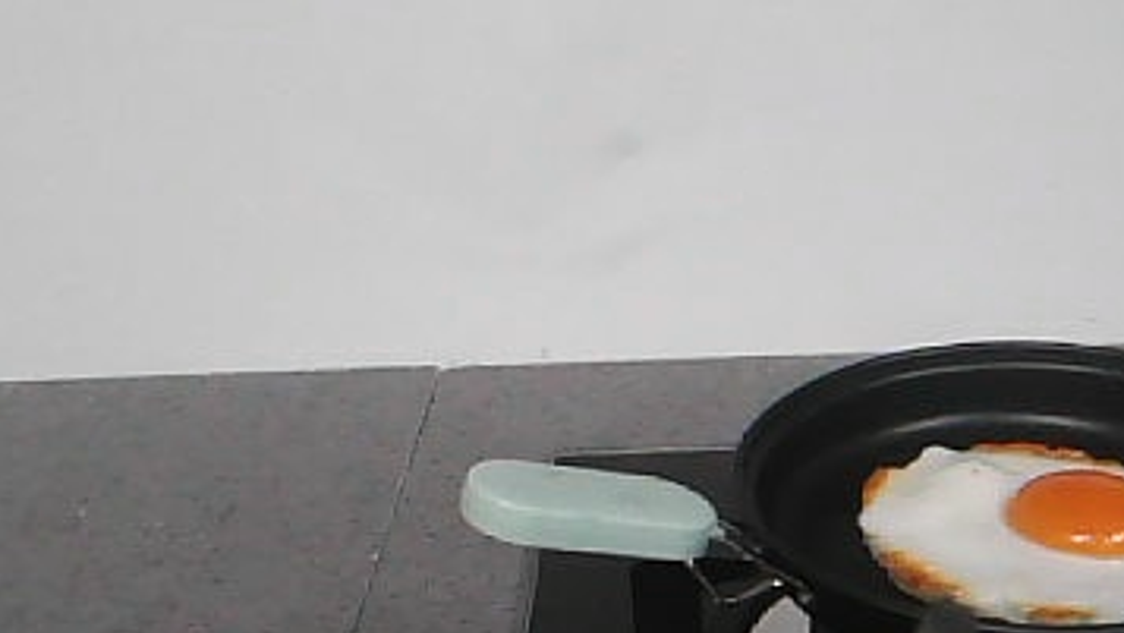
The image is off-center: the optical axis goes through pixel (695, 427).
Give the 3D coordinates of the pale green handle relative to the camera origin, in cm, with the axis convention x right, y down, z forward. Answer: (-3.8, 1.9, 36.7)
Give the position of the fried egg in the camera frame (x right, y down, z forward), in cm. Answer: (9.0, 2.9, 42.8)
